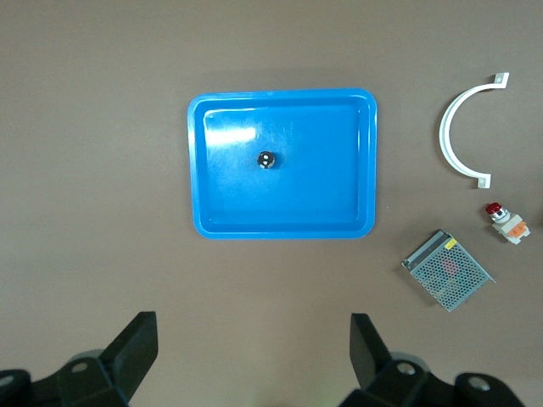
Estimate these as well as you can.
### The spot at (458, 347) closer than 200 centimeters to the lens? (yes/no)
Yes

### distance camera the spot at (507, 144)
59.2 centimeters

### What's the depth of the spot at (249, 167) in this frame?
62.4 centimeters

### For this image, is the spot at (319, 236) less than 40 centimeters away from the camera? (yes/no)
No

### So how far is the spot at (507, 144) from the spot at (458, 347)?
40.9 centimeters

